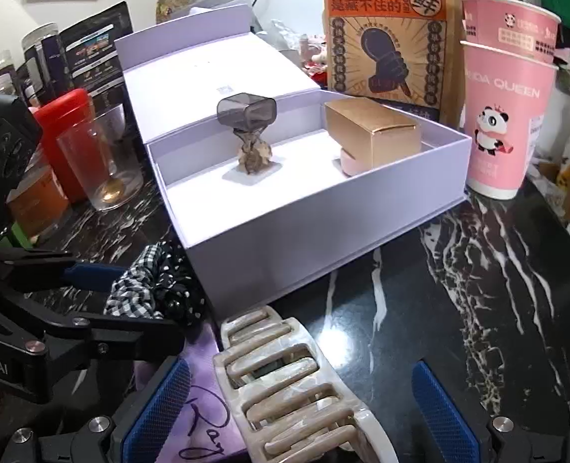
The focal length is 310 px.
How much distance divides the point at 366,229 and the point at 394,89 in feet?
0.703

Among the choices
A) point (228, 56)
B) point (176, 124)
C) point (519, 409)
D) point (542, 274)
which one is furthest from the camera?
point (228, 56)

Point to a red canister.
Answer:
[59,127]

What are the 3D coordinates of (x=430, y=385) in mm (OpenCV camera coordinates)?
(48, 50, 84)

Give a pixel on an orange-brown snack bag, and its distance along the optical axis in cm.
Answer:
(387, 26), 27.1 cm

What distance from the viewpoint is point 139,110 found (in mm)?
333

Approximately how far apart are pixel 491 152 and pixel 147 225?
0.318m

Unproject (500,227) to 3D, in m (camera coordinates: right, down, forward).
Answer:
(0.171, -0.009, 0.202)

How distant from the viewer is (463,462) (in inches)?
2.08

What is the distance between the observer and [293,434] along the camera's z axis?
61 mm

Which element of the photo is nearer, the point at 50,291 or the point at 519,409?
the point at 519,409

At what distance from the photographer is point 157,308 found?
5.59 inches

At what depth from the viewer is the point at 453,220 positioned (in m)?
0.216

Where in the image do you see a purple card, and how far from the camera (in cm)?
[202,421], 11.2 cm

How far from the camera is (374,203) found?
0.183 m

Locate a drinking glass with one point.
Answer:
(107,156)

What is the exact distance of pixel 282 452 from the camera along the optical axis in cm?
5.8

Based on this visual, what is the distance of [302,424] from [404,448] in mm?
76

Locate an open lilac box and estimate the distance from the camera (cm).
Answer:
(332, 226), 17.5 cm

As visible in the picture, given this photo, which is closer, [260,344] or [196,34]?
[260,344]

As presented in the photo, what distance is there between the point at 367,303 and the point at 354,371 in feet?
0.146

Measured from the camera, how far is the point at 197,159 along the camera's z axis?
1.109 feet

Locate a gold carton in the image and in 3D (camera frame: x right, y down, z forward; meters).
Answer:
(372, 131), at (0.062, -0.074, 0.210)
